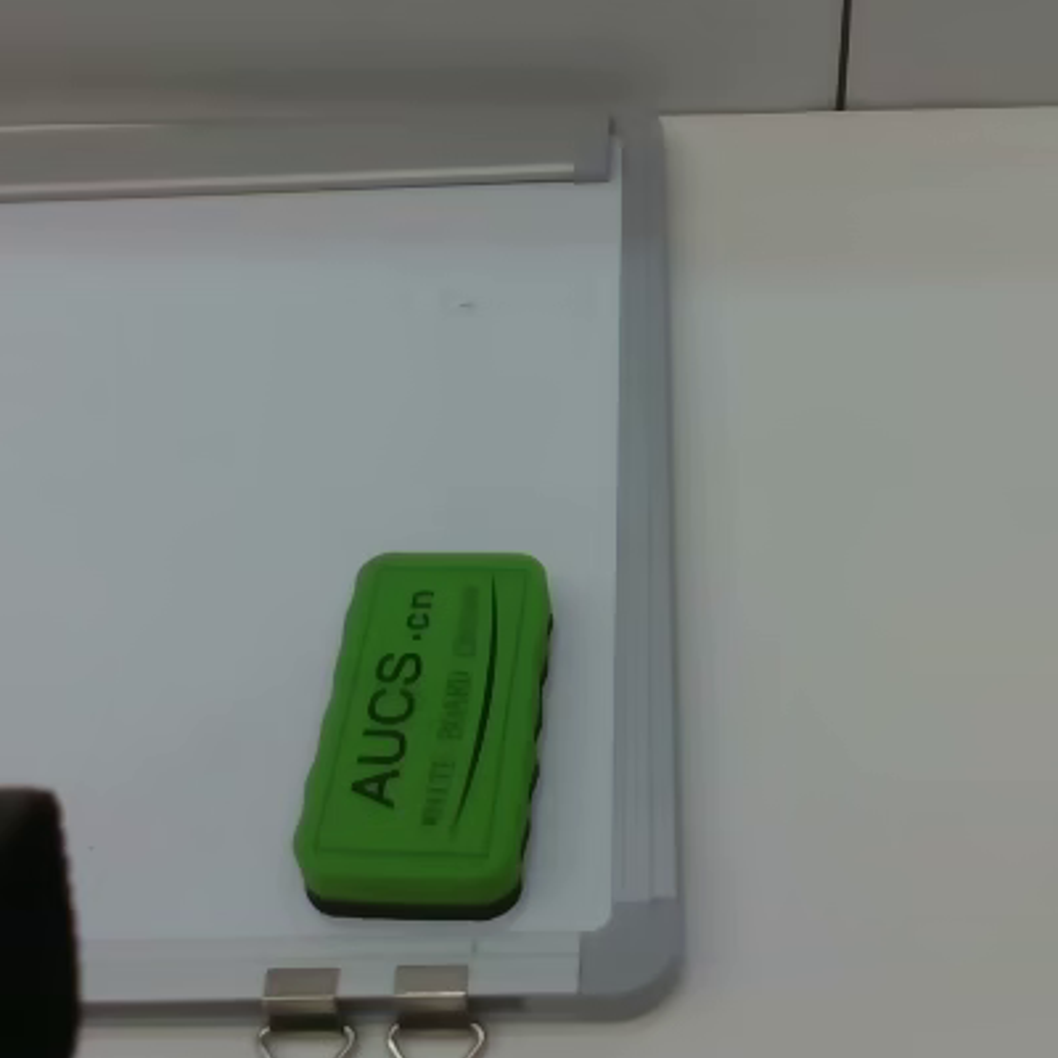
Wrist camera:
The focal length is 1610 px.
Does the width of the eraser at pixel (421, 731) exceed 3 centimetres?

yes

